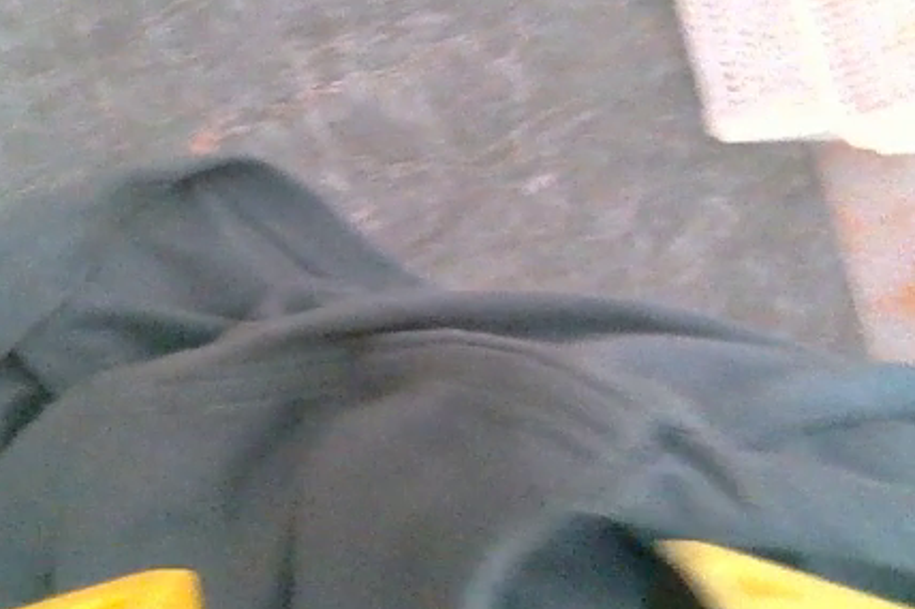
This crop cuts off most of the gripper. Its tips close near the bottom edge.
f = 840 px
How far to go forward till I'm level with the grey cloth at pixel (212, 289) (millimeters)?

236 mm

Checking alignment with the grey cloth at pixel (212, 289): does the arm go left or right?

Left

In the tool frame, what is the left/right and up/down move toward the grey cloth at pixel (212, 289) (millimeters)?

Left: 85 mm, then down: 83 mm

